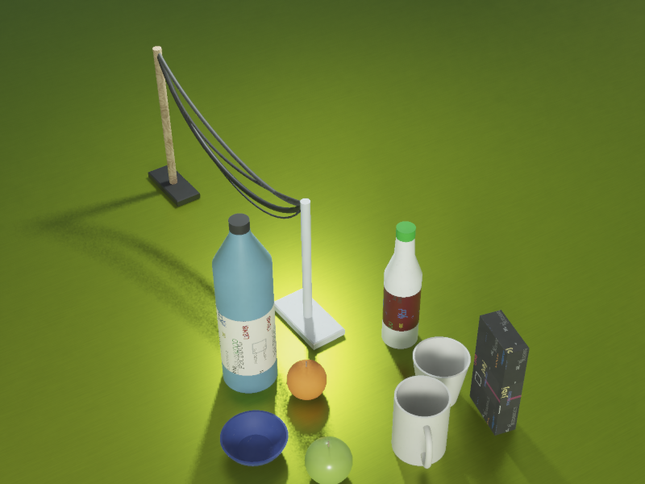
The bowl seen at (x=254, y=437) is less than 3 metres from camera, true?
Answer:
yes
Checking: how far is the cup seen at (x=443, y=362) from my camera right now in metres? Tell me briefly.
Answer:
1.58 metres from the camera.
I'd like the distance from the camera to the box seen at (x=498, y=372). In metres, please. Tell me briefly.
Answer:
About 1.44 metres.
Is the point at (x=278, y=267) more than 4 metres from where the picture was taken?
Answer:
no
At what distance from the camera does the bottle seen at (x=402, y=291) appear in metres? Tell me briefly.
Answer:
I'd say 1.57 metres.
Roughly how far is the box seen at (x=498, y=372) from the point at (x=278, y=267) in the actual scene in metres? Tell me briefly.
Answer:
I'd say 0.52 metres.
Looking at this photo, is the point at (x=247, y=123) farther from the camera than the point at (x=246, y=265)?
Answer:
yes
Report the depth value at the point at (x=295, y=276). In metres, please. Tell me briefly.
Answer:
Depth: 1.80 metres.
